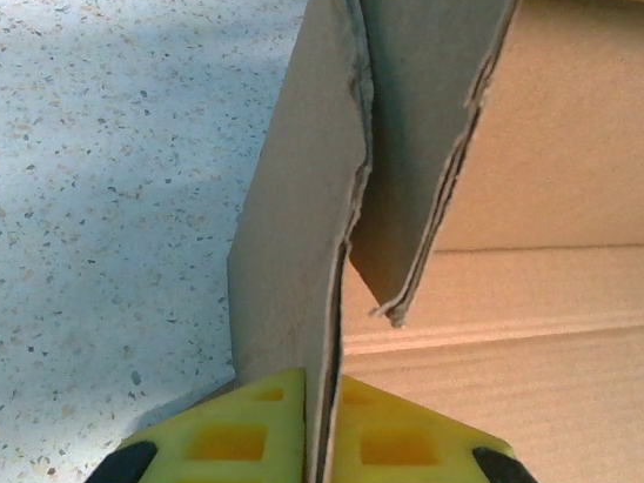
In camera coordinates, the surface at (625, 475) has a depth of twenty-two centimetres.
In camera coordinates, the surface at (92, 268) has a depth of nineteen centimetres.
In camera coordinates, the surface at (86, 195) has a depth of twenty centimetres.
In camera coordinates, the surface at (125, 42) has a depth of twenty-four centimetres.
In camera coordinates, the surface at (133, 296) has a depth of nineteen centimetres.
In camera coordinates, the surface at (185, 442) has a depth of six centimetres.
